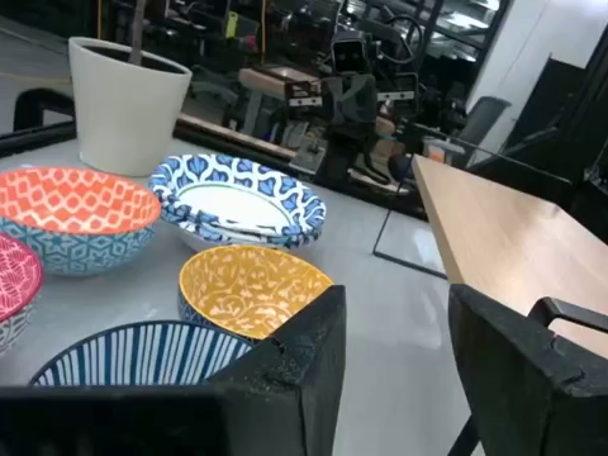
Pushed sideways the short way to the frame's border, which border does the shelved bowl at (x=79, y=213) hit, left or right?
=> Left
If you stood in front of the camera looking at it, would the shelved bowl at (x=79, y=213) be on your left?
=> No
